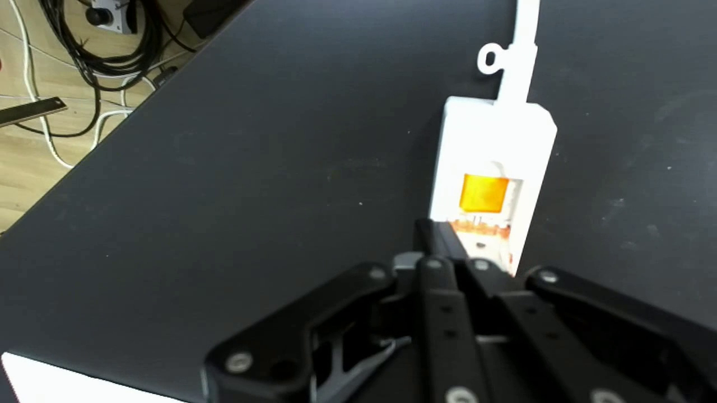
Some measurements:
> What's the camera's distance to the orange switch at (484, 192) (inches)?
8.1
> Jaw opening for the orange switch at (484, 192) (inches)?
0.8
